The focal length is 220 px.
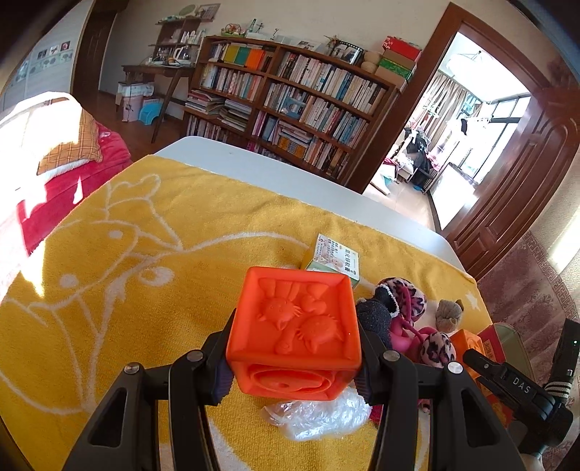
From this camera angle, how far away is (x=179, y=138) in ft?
5.822

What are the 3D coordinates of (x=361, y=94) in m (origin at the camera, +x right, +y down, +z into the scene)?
(0.416, -0.982, 1.054)

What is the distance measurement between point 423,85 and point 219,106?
5.092 feet

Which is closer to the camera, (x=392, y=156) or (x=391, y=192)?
(x=391, y=192)

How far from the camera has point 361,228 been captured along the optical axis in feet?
1.242

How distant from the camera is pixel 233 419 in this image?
119 mm

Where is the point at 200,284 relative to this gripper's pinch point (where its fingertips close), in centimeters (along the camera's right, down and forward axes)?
(-8.4, -0.8, 5.7)

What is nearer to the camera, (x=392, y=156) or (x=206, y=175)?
(x=206, y=175)

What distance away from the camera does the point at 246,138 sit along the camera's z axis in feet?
5.039

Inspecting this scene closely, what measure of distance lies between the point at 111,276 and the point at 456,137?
4.609m

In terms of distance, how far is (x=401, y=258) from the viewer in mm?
365

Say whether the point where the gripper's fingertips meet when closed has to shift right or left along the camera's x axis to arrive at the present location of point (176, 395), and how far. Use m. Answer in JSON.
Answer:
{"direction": "left", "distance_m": 0.036}

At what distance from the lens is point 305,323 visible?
8.9 centimetres

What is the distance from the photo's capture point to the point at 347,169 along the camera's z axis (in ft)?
4.287

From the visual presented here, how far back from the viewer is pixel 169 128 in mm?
1873

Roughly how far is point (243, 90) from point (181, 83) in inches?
37.18

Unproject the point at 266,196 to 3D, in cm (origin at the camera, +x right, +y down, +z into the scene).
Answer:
(-4.3, -9.1, 33.6)

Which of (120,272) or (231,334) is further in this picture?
(120,272)

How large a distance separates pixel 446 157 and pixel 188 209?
456.6 centimetres

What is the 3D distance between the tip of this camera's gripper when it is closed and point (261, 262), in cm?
11.5

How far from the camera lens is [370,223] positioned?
0.419 meters

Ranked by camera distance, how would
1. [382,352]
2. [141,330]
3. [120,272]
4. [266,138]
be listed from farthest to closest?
[266,138] > [120,272] > [141,330] > [382,352]

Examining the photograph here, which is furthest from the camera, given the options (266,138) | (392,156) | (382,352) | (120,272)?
(392,156)

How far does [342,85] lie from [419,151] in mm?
3504

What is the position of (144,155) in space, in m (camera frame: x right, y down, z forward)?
(-1.239, -0.826, 1.404)

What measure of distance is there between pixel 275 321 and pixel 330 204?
0.348 m

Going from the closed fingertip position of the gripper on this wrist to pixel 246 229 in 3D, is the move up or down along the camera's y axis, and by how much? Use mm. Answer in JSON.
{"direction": "up", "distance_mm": 66}
